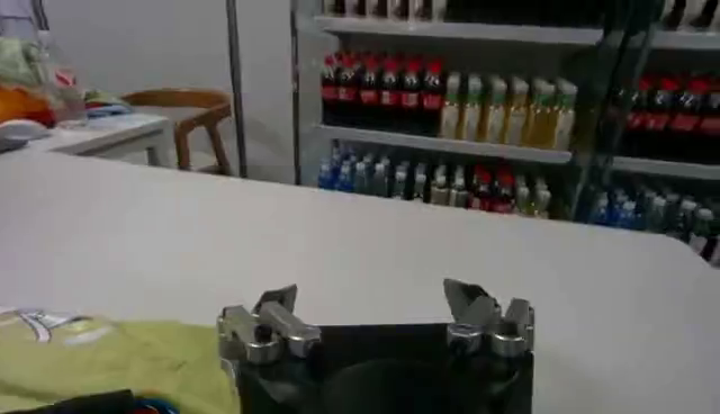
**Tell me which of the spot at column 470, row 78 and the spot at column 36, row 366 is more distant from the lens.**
Checking the spot at column 470, row 78 against the spot at column 36, row 366, the farther from the camera turns out to be the spot at column 470, row 78.

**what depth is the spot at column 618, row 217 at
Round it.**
The distance between the camera and the spot at column 618, row 217 comes out to 1.2 m.

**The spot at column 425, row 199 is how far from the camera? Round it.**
The spot at column 425, row 199 sits 1.4 m from the camera.

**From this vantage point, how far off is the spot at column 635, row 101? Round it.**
The depth of the spot at column 635, row 101 is 1.1 m.

